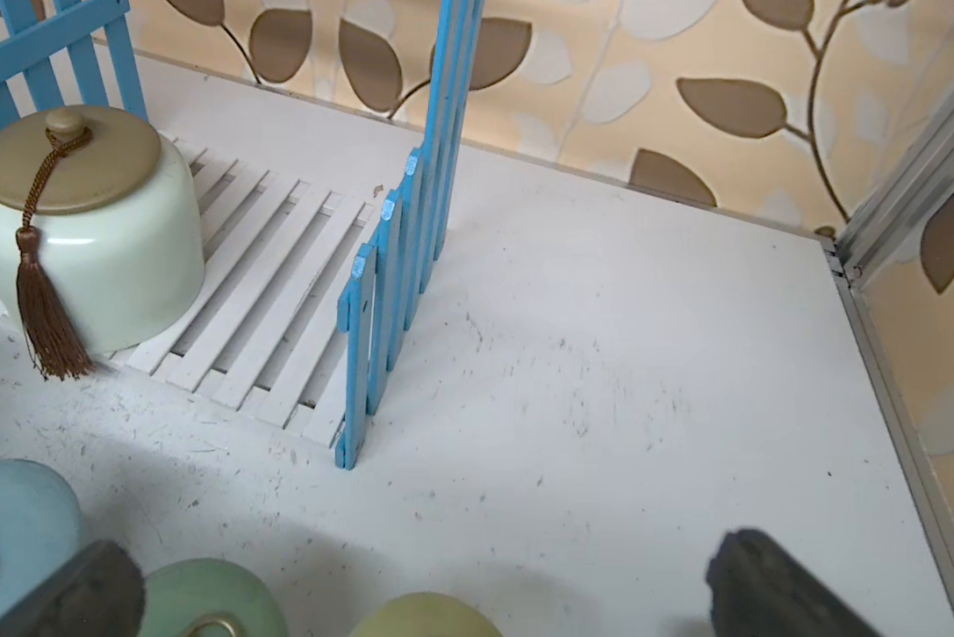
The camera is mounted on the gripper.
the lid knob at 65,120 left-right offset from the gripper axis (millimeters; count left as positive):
203
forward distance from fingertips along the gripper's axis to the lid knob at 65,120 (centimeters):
26.4
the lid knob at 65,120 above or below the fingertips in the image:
above
